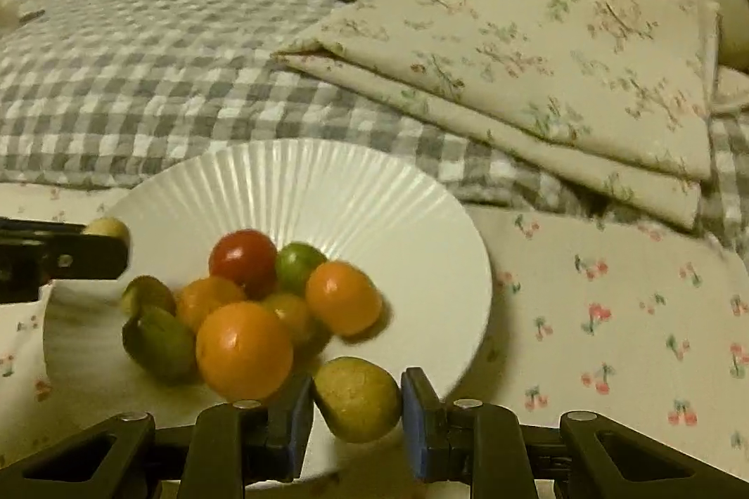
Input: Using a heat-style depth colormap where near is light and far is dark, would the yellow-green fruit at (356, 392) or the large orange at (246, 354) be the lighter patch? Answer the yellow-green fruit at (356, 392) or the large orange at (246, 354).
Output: the yellow-green fruit
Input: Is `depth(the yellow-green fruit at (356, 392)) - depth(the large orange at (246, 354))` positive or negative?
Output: negative
